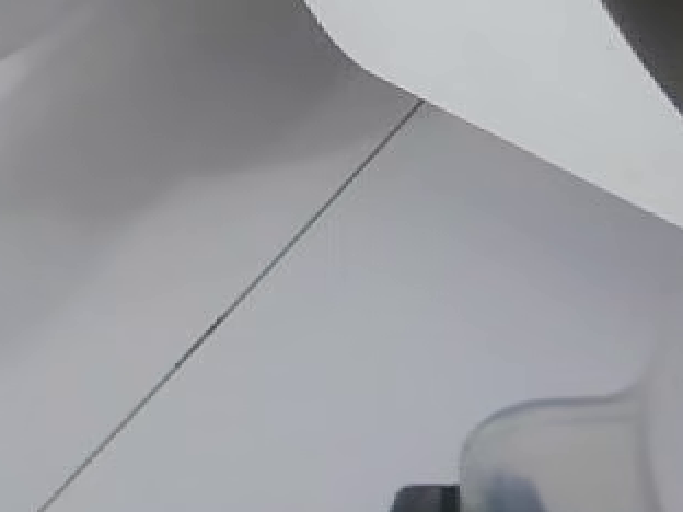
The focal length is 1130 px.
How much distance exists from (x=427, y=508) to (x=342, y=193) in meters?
0.571

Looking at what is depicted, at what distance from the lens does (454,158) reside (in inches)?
26.04

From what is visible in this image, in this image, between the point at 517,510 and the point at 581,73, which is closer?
the point at 517,510

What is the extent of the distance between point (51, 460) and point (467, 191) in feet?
0.901

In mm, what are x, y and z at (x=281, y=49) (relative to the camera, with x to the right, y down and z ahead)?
(-38, -134, 752)

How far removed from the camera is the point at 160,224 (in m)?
0.709

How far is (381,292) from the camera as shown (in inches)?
24.80

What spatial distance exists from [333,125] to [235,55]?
102mm

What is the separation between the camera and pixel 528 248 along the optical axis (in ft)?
2.008

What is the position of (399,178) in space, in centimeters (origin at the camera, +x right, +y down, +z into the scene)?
(3.4, -4.6, 66.7)

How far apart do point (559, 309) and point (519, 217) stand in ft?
0.213

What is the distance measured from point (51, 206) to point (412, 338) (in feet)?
0.890

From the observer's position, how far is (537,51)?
442mm

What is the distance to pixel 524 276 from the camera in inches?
23.75

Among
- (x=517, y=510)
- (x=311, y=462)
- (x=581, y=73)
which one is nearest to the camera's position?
(x=517, y=510)

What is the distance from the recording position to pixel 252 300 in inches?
25.86

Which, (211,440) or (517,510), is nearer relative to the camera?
(517,510)

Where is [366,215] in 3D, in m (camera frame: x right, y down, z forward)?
(0.015, -0.024, 0.662)

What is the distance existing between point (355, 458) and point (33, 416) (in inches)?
7.80

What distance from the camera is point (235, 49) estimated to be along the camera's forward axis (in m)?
0.767

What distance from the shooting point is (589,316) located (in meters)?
0.577

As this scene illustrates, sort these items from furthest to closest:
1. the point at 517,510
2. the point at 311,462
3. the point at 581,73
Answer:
the point at 311,462 > the point at 581,73 > the point at 517,510

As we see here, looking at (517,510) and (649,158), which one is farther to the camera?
(649,158)
